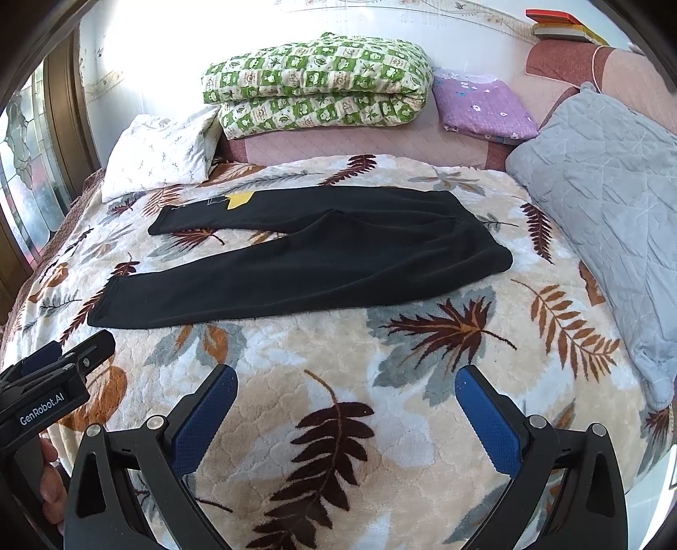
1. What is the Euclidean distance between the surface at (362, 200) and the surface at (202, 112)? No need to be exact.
22 in
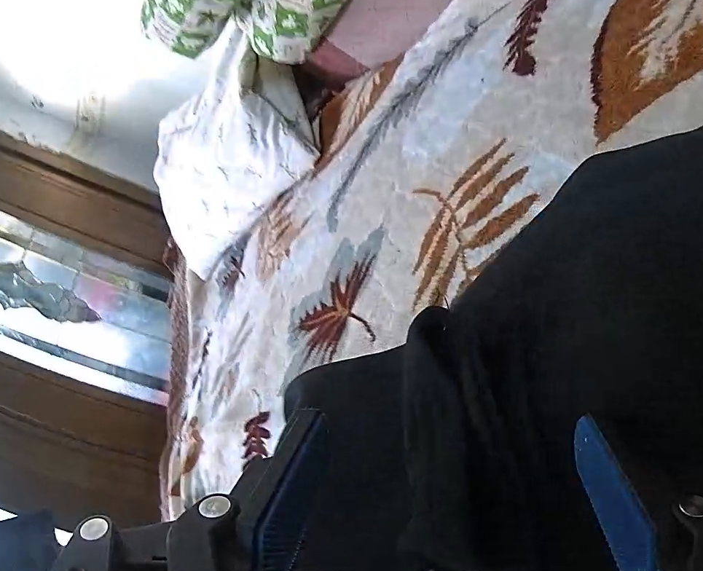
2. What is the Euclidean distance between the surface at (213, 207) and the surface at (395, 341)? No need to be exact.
18 in
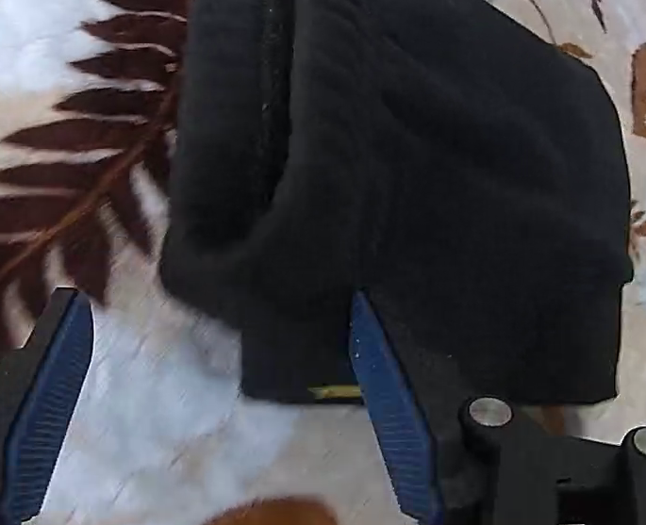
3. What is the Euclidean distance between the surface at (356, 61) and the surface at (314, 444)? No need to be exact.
5 in
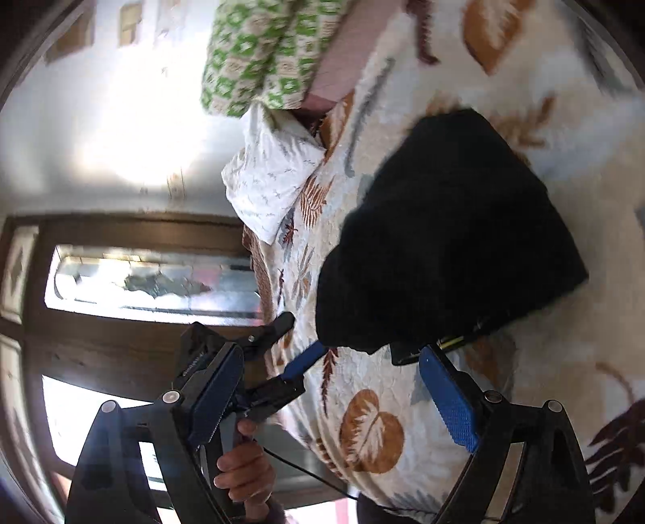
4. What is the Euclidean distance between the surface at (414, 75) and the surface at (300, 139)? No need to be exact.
12 in
